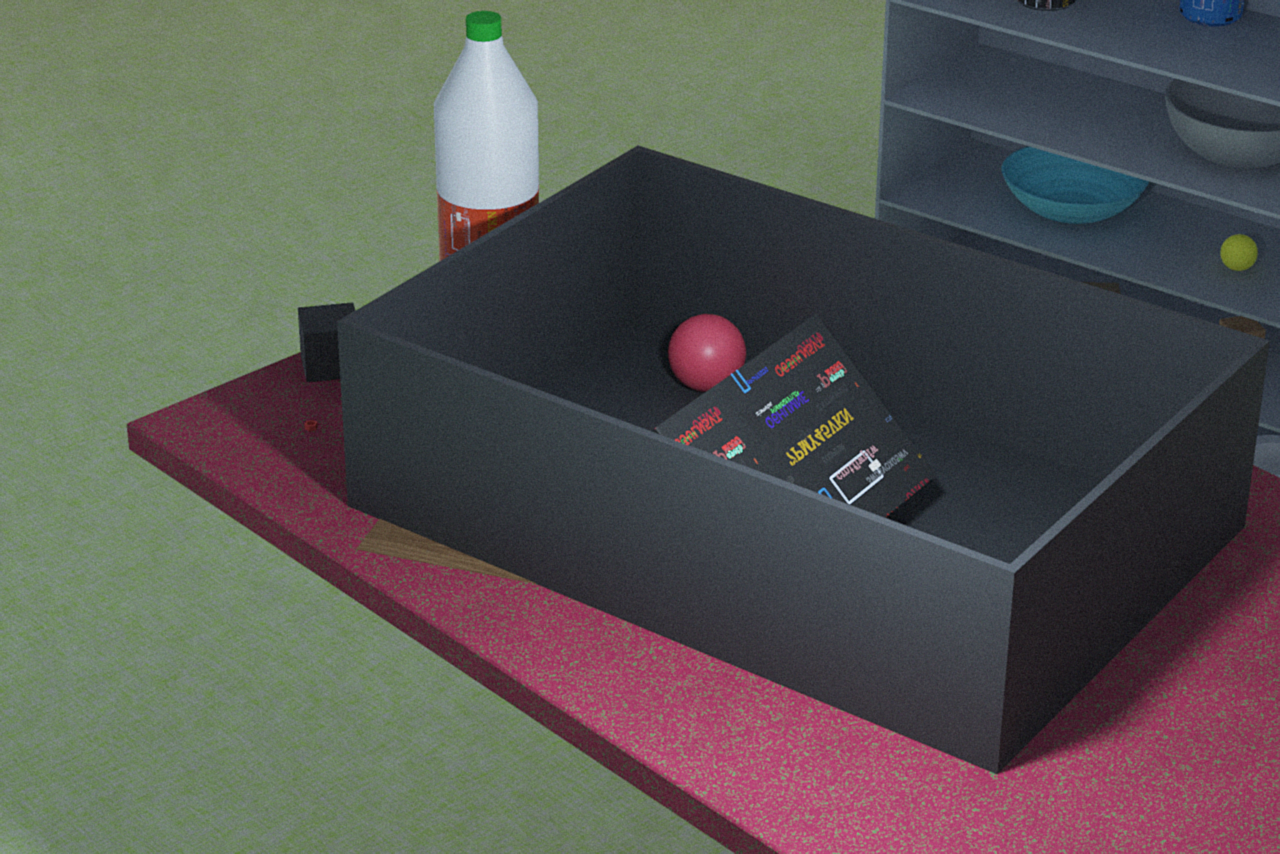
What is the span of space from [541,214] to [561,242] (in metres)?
0.046

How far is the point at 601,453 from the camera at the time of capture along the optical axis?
2105mm

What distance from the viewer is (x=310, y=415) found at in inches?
95.64

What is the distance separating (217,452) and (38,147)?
6.739ft

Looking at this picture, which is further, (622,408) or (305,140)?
(305,140)

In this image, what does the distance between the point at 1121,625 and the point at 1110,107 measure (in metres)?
1.459

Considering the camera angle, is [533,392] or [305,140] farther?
[305,140]

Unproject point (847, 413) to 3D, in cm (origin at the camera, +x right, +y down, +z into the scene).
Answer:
(16.2, -1.1, 223.1)

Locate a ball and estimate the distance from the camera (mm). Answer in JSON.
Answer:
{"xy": [705, 351], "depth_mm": 2418}

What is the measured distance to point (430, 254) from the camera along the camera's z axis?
400.6 centimetres

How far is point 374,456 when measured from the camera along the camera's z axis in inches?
88.95

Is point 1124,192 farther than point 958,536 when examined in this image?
Yes

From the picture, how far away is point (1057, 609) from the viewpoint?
2.003 metres

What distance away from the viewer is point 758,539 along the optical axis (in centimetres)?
204.7

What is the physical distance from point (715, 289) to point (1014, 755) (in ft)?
2.072

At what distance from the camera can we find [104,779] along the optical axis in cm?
297.4

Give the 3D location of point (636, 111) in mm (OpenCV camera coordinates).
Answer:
(-5, -489, 4425)

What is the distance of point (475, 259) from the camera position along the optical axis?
2.334 metres
